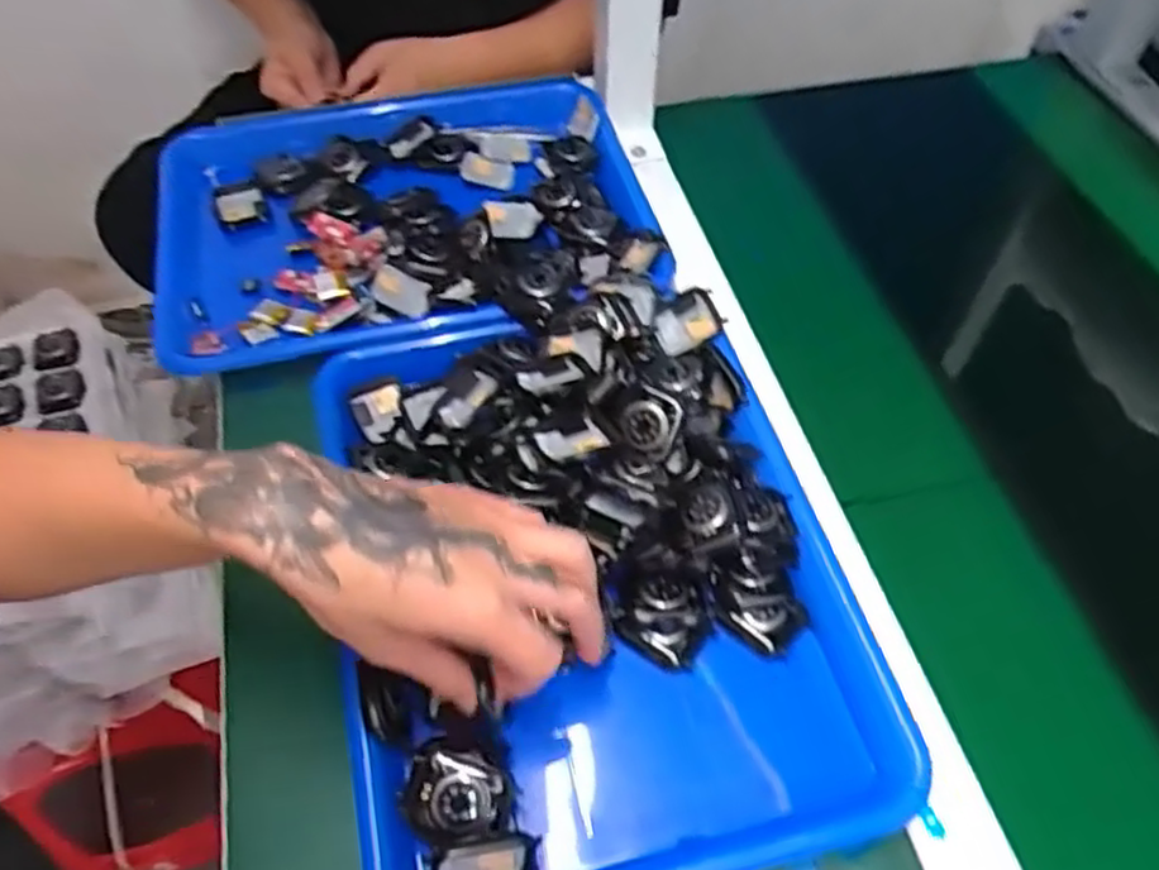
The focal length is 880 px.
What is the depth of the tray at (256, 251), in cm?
64.7
